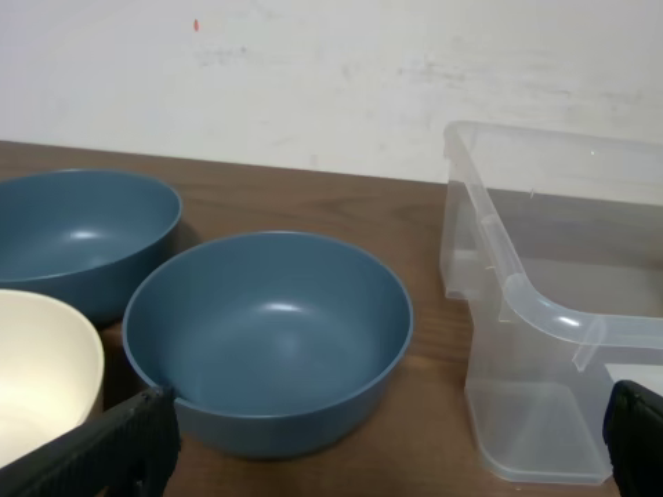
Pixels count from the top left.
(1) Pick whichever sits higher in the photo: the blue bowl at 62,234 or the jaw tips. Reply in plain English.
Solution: In the photo, the blue bowl at 62,234 appears higher than the jaw tips.
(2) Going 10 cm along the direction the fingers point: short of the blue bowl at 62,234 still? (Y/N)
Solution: Y
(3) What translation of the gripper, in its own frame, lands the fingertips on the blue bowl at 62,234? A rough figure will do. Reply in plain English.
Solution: Shift 29 cm to the left, 9 cm down and 29 cm forward.
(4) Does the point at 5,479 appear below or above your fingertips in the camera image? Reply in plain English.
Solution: The point at 5,479 appears below the fingertips in the camera image.
